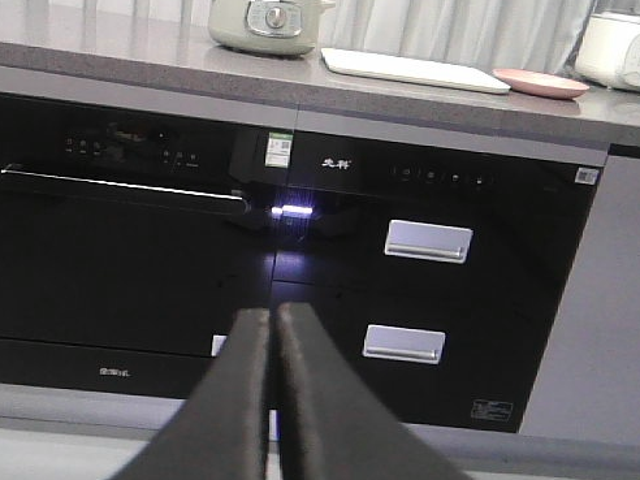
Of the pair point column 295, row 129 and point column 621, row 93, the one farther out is point column 621, row 93.
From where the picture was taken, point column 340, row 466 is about 0.2 feet away.
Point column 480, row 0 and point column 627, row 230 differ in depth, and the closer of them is point column 627, row 230.
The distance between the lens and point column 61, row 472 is 4.3 feet.
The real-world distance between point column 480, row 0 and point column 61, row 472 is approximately 5.0 feet.
